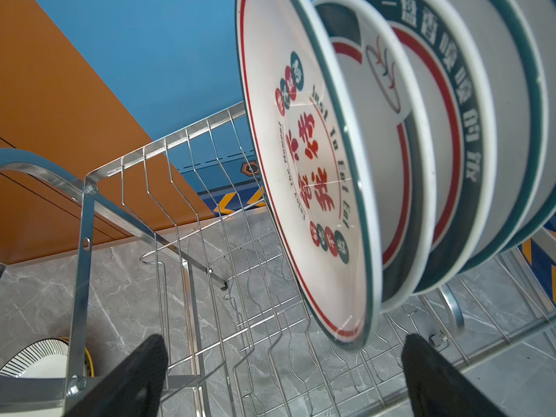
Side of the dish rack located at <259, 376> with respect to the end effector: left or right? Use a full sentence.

The lateral correction needed for the dish rack is to the left.

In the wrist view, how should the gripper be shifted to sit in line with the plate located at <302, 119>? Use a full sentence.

In the plane perpendicular to the gripper's axis, the tool must move to align with the plate located at <302, 119> by 0.7 cm to the right and 6.2 cm up.

